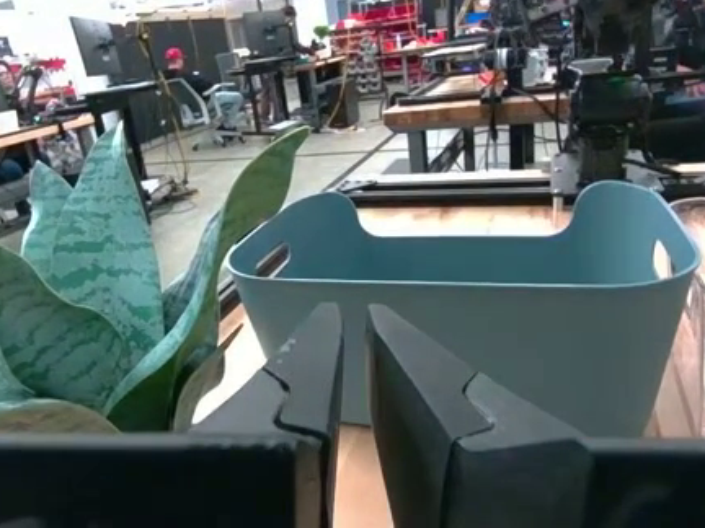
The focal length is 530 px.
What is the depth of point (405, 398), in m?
0.08
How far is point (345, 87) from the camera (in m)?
5.67
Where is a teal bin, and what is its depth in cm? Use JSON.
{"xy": [554, 308], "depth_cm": 26.3}
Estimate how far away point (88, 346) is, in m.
0.20
